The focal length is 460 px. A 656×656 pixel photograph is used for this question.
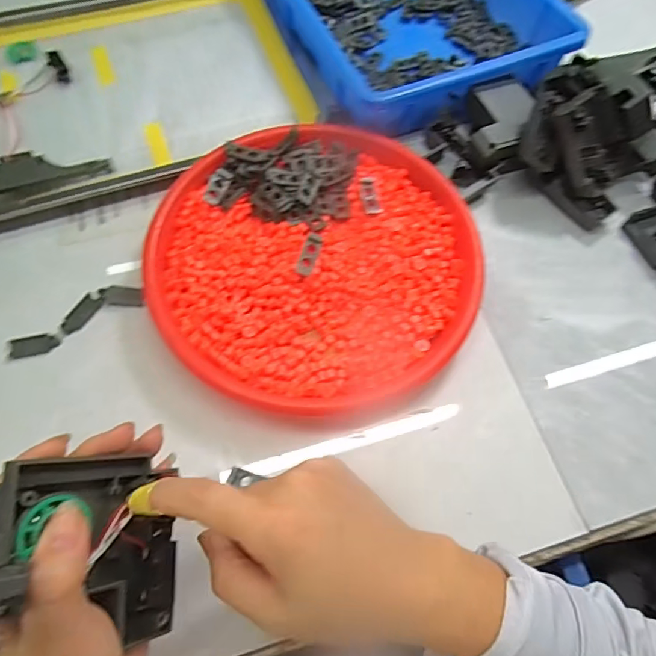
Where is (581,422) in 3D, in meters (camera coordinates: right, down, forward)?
(0.186, 0.069, 0.337)

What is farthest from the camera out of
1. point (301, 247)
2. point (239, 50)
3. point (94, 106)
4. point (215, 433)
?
point (239, 50)

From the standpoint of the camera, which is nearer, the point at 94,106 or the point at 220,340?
the point at 220,340

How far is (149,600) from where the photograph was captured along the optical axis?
0.210 meters

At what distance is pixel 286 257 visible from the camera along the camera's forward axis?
0.362 metres

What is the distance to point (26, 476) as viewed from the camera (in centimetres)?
18.5

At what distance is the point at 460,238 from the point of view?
37.0 cm

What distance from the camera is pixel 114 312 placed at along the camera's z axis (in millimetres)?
359

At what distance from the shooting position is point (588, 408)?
1.124 feet

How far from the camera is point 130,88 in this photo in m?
0.457

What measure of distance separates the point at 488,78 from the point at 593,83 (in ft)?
0.295

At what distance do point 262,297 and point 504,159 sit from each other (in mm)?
247

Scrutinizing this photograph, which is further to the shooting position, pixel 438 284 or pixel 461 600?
pixel 438 284

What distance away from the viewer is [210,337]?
33.3cm

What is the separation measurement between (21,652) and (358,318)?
261mm

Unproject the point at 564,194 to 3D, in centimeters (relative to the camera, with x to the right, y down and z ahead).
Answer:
(20.7, -11.7, 40.3)

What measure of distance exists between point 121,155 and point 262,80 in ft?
0.528

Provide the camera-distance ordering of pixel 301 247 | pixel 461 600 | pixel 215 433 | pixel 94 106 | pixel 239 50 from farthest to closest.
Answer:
pixel 239 50
pixel 94 106
pixel 301 247
pixel 215 433
pixel 461 600

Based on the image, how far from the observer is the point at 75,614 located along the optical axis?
0.177 m

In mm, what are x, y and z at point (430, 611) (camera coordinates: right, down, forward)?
(45, 124, 201)

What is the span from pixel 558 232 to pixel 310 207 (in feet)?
0.717

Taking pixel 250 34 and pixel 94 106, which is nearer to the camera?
pixel 94 106

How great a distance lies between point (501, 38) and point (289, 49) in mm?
229
